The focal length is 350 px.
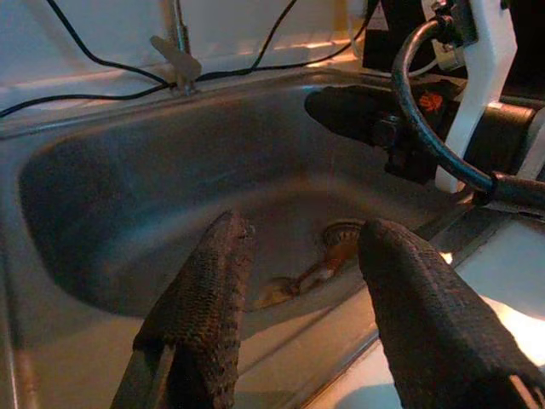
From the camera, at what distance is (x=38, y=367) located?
13.5 centimetres

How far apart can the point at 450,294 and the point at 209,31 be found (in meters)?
0.57

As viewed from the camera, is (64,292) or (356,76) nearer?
(64,292)

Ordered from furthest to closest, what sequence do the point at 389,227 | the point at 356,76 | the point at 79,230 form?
the point at 356,76 → the point at 79,230 → the point at 389,227

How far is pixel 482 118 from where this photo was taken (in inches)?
6.22

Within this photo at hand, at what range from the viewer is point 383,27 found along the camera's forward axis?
53.3cm

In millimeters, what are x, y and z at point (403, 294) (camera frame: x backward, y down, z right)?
(-73, 19, 26)

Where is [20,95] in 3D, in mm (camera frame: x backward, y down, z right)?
(-416, -136, -316)

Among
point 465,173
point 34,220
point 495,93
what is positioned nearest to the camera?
point 465,173

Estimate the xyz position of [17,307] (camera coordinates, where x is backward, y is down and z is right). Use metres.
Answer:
(-0.163, 0.048, -0.124)

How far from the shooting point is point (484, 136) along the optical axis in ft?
0.52

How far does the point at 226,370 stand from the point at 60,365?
0.354ft

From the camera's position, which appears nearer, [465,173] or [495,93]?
[465,173]

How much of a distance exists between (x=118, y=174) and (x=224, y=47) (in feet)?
0.92

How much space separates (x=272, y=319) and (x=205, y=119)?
38.4cm

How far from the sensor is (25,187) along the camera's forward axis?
295mm

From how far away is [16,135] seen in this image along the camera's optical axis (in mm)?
364

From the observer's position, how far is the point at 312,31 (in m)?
0.65

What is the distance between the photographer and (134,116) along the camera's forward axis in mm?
428

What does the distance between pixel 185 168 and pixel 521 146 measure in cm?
41.2

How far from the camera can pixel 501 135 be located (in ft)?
0.51

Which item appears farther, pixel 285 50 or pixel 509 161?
pixel 285 50

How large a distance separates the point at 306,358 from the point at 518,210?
0.319 ft
